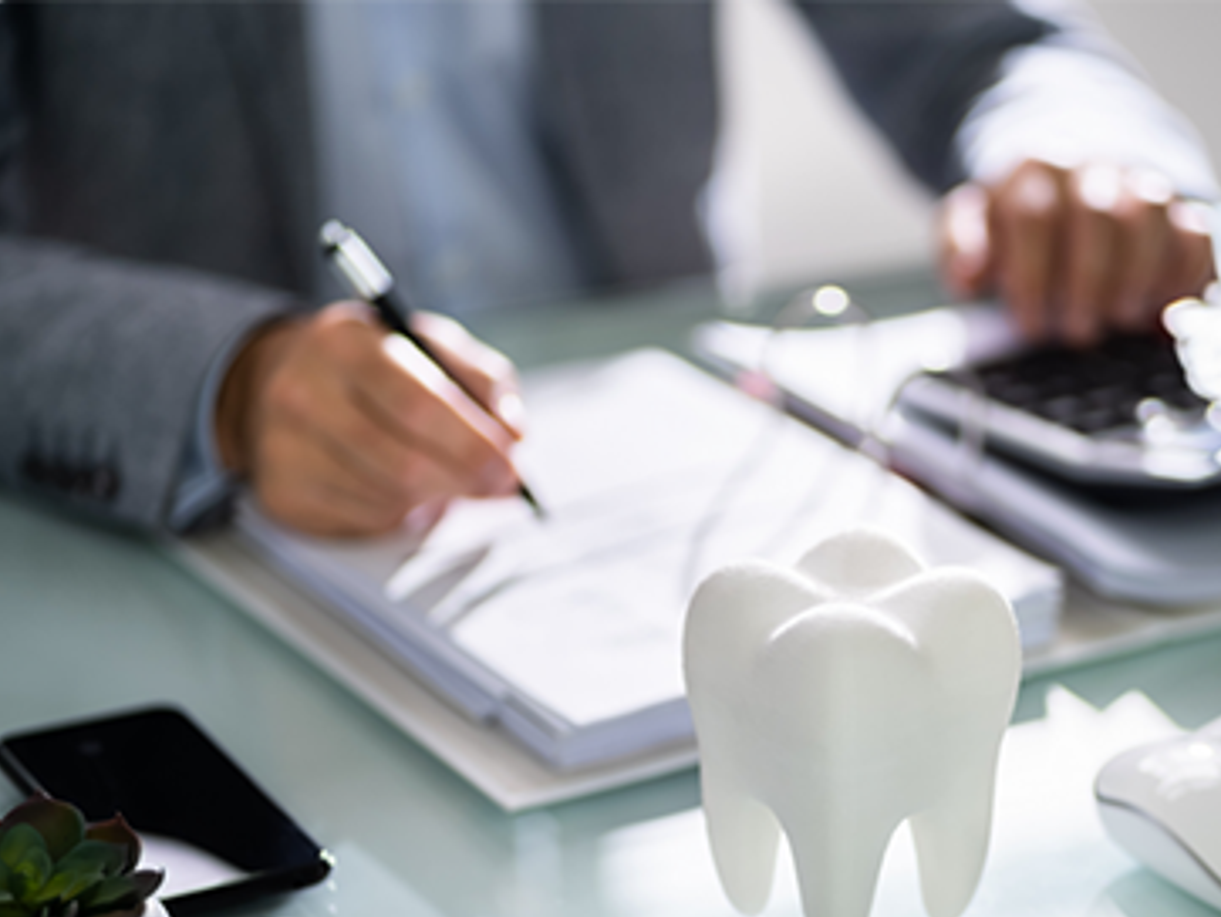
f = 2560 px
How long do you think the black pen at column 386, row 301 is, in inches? 5.5in
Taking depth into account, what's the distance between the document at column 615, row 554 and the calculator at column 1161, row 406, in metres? 0.230m
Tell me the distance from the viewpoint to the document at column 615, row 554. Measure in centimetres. 93.7cm
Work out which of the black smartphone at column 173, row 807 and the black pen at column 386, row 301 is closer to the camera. the black smartphone
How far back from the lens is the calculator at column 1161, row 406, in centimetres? 101.4cm
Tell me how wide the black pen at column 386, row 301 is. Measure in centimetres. 1.0cm
